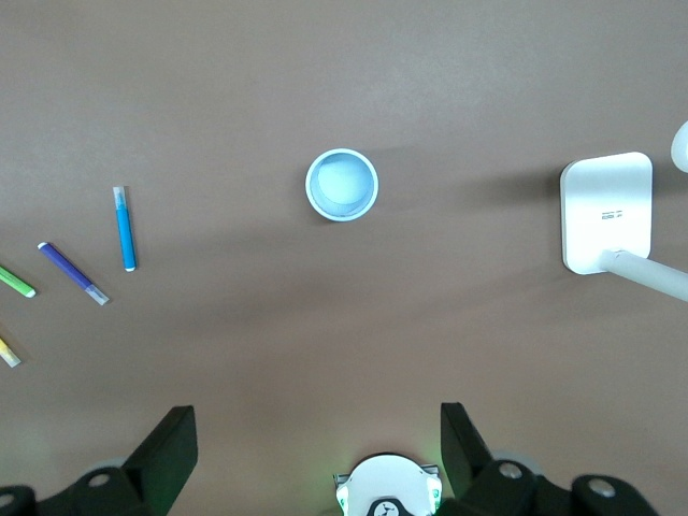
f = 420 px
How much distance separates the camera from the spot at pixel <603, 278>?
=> 24.8 inches or so.
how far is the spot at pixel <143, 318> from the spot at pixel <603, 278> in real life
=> That's roughly 28.8 inches.
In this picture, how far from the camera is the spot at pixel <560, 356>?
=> 26.3 inches.
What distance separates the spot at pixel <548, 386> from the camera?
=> 26.9 inches from the camera.
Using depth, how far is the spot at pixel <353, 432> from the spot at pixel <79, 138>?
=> About 25.2 inches.
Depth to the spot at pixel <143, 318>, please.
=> Roughly 26.9 inches.
